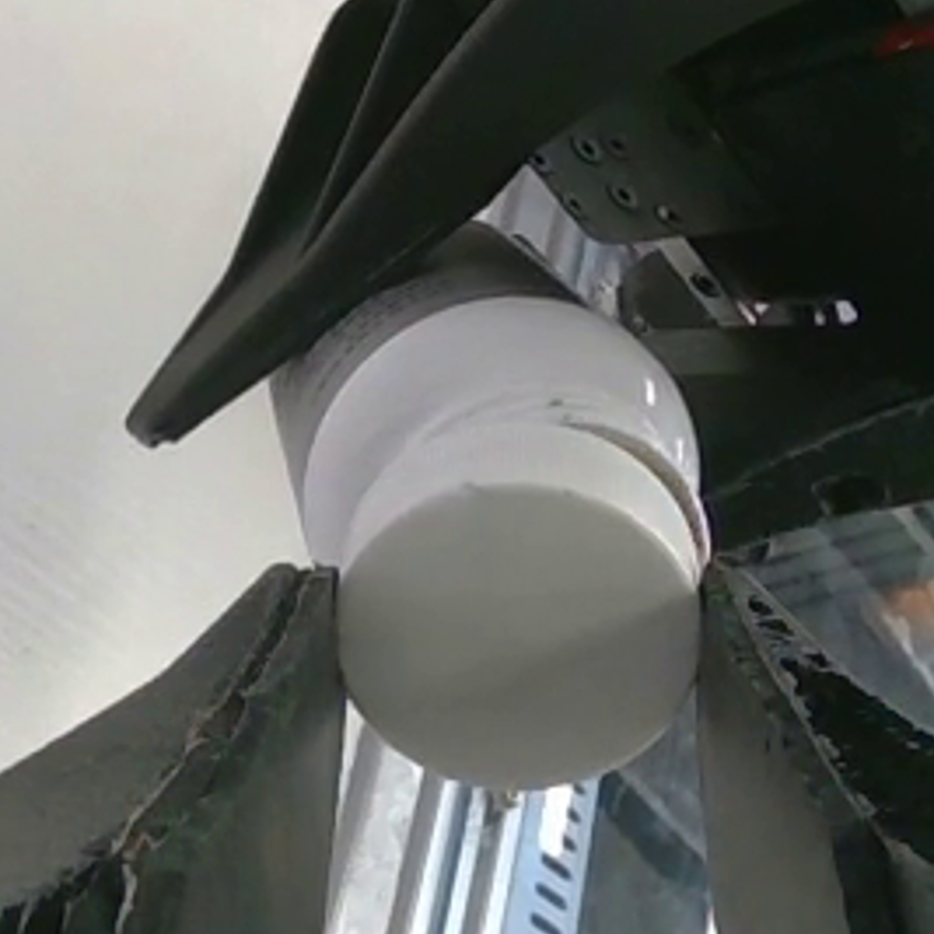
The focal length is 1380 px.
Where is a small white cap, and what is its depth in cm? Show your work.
Position in the image: (515, 599)
Edge pixels: (519, 425), (519, 788)
Size in pixels = 788 - 425 = 363 px
True size: about 3.9 cm
Depth = focal length * true size / size in pixels = 1380 * 3.9 / 363 = 14.8 cm
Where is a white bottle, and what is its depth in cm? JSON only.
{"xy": [494, 453], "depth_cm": 13.7}
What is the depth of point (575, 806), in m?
0.50
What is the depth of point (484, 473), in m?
0.13
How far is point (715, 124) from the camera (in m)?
0.19
